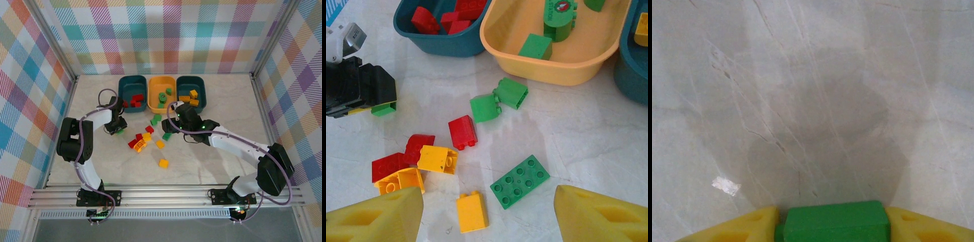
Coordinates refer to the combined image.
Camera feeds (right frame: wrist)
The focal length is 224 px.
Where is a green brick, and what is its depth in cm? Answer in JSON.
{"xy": [834, 230], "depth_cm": 8.1}
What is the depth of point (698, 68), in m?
0.08
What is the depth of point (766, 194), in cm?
9.1
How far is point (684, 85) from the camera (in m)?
0.08
